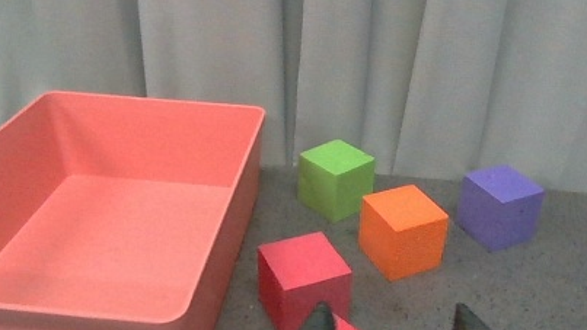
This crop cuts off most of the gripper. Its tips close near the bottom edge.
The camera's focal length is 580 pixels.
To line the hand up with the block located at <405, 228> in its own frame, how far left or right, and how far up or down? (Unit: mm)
57 mm right, then 204 mm down.
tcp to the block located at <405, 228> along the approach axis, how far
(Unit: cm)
36.7 cm.
